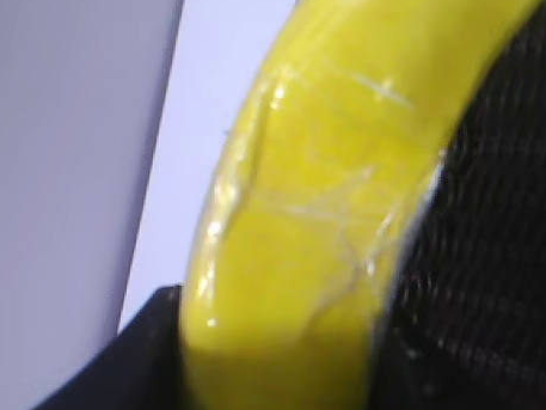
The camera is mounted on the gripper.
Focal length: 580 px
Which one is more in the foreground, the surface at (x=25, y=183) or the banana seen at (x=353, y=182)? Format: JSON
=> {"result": "banana seen at (x=353, y=182)"}
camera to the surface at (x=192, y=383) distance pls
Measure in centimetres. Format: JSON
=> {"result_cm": 8.9}
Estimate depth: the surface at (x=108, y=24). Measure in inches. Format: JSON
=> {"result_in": 14.7}
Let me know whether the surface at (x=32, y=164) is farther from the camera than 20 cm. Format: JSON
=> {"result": true}
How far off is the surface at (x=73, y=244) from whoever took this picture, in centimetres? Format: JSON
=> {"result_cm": 38.8}
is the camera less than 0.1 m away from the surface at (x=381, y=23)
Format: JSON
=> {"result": true}
